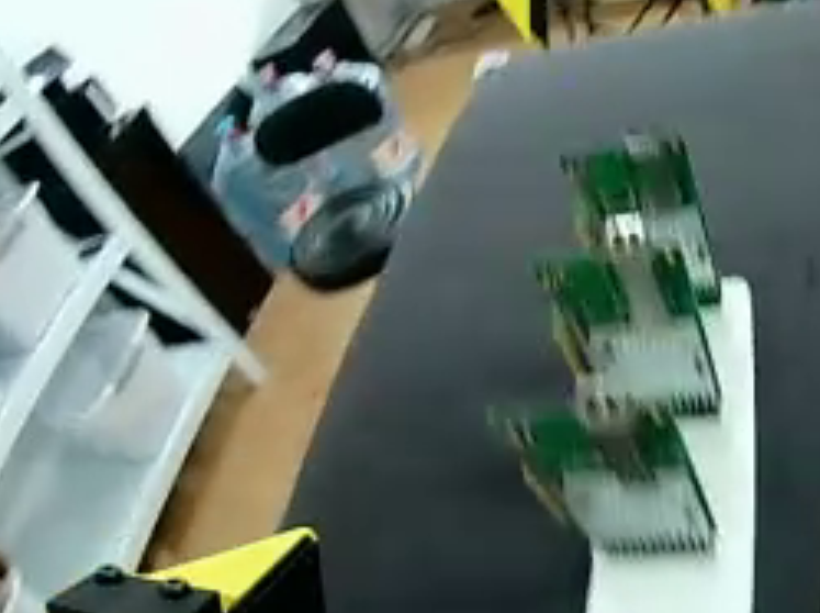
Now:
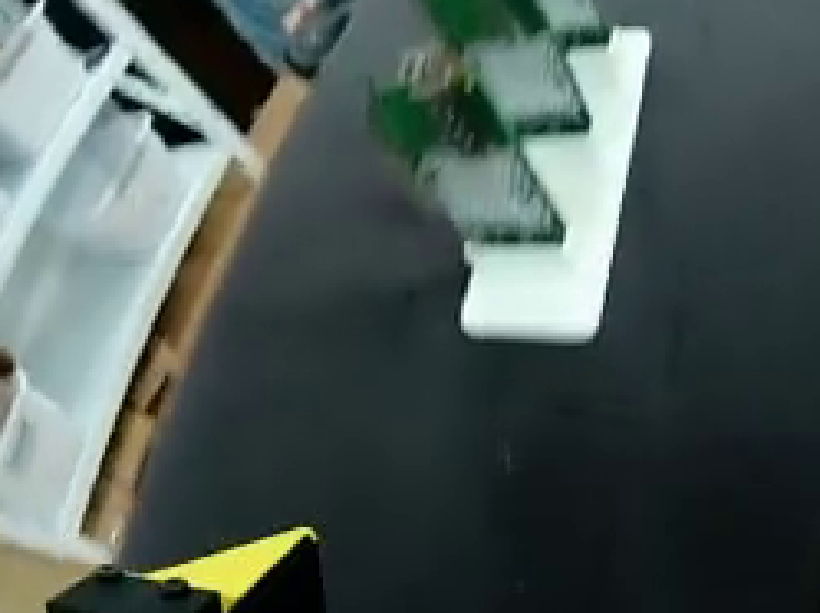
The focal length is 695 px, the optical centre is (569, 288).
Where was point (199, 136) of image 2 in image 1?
[196, 337]
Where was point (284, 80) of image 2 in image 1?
[283, 283]
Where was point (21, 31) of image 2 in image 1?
[16, 211]
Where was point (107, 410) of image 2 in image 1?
out of view
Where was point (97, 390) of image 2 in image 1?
hidden
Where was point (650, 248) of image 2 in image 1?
[797, 538]
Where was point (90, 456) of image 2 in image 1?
out of view
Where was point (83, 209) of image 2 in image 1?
[79, 404]
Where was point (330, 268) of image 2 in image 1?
[413, 560]
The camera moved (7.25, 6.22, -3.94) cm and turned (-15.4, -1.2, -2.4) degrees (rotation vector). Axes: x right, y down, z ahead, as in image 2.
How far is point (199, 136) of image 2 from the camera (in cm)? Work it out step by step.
Match in image 1: (196, 337)
Lens distortion: too large to triangulate
Depth ≈ 172.0 cm
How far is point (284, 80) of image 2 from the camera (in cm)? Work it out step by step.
Match in image 1: (283, 283)
Lens distortion: too large to triangulate
Depth ≈ 204.4 cm
